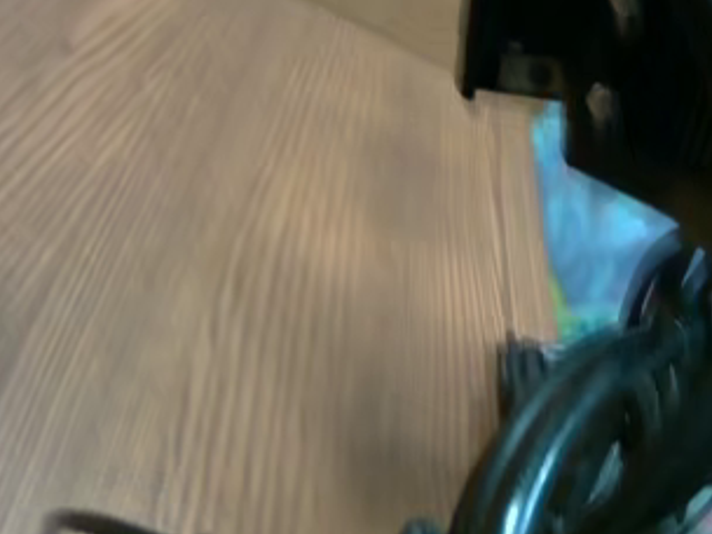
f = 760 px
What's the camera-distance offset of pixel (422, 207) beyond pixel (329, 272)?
~10.3 centimetres.

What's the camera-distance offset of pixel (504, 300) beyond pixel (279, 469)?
~18.4 centimetres.

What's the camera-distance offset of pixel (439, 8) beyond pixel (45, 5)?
~18.2 centimetres.

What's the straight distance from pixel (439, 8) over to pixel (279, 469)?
~56.4 centimetres.

